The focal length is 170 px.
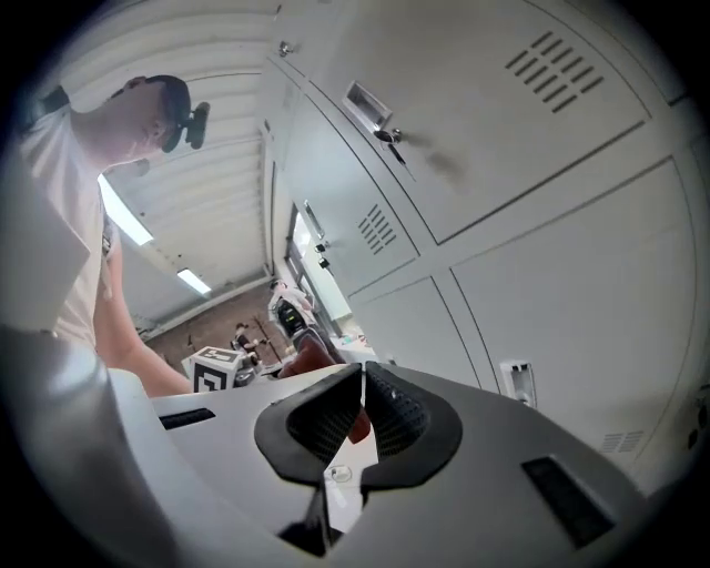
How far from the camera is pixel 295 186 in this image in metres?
0.389

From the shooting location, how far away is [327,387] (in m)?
0.072

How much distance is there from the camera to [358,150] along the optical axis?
200mm

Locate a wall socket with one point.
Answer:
(516, 381)

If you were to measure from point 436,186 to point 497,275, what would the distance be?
4.23 inches

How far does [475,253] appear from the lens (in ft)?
0.474

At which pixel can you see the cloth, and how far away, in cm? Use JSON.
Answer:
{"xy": [310, 351], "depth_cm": 21.6}

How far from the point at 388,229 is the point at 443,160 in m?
0.108

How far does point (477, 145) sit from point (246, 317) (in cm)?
484.1

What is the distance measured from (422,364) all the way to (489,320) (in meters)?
0.165

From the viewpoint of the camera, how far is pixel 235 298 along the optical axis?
388.0 centimetres

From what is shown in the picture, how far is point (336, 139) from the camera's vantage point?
0.220m

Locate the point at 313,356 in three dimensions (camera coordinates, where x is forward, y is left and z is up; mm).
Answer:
(210, 58, -99)

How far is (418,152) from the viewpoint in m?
0.144

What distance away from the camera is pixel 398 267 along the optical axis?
23.4 cm

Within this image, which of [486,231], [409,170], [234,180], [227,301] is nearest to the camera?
[486,231]

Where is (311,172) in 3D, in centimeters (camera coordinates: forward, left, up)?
(31.1, 9.6, 23.4)

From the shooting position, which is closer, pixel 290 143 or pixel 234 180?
pixel 290 143

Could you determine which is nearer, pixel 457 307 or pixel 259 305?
pixel 457 307
